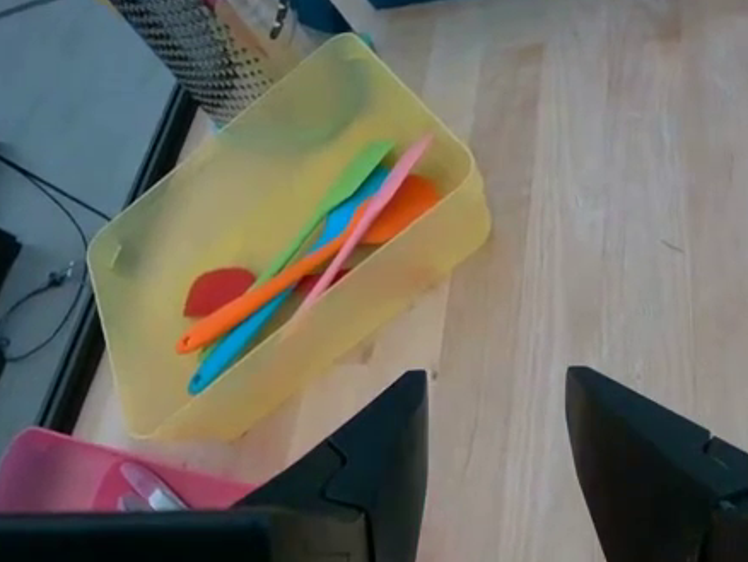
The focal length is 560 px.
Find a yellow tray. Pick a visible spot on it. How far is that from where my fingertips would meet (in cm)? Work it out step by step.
Where the fingertips would meet: at (491, 387), depth ≈ 11.0 cm
Yellow tray: at (224, 210), depth ≈ 43.8 cm
Ahead = object depth - fingertip depth = 43.8 - 11.0 = 32.8 cm
Right of the fingertips ≈ -18.1 cm
Down from the fingertips ≈ -8.3 cm
Straight-line distance = √(ahead² + right² + down²) = √(32.8² + (-18.1)² + (-8.3)²) = 38.4 cm
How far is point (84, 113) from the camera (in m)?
2.321
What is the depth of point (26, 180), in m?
2.279
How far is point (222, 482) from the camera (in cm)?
33.6
